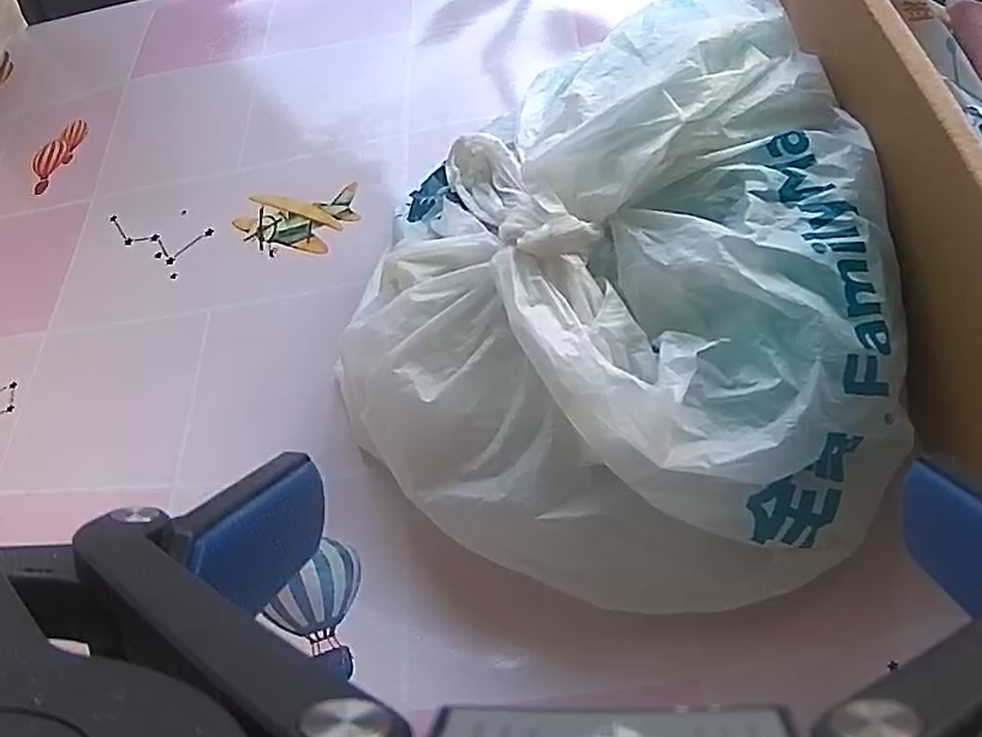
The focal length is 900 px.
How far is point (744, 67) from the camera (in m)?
0.336
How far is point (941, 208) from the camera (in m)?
0.284
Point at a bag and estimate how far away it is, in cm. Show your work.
Position in the image: (642, 299)
Opposite edges: (412, 505), (883, 190)
Span in the image = √((883 - 412)² + (505 - 190)²) = 567 px
Physical span ≈ 19.7 cm
Depth = focal length × physical span / span in the image = 900 × 19.7 / 567 = 31.3 cm
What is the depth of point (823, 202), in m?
0.300
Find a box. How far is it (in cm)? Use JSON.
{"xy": [978, 299], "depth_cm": 26.8}
